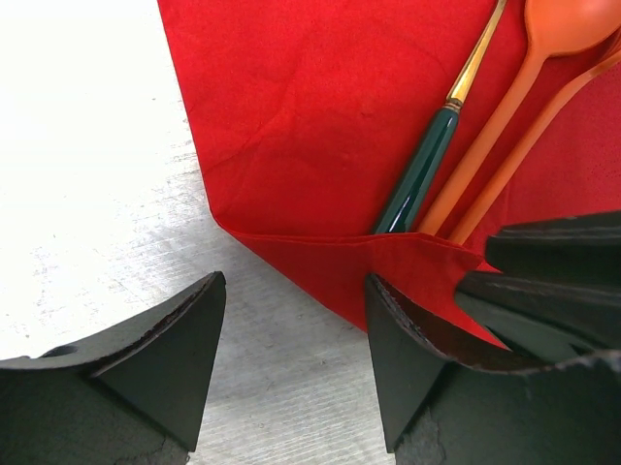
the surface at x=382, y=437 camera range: 7.2 inches
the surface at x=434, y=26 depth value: 5.8 inches
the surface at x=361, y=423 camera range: 7.0 inches
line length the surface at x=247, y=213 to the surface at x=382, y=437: 4.9 inches
